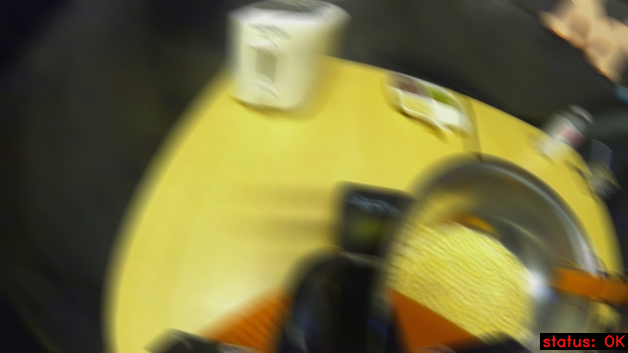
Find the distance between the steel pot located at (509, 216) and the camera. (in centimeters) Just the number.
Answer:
17.7
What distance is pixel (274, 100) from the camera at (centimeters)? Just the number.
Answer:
33.7
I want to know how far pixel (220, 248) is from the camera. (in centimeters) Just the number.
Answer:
22.4
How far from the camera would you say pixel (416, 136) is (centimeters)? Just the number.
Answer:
37.2
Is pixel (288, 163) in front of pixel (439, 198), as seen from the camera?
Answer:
No
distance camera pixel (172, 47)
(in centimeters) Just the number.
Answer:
36.3
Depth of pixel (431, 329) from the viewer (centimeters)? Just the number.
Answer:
7.6
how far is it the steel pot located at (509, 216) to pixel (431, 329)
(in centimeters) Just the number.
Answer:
17.5
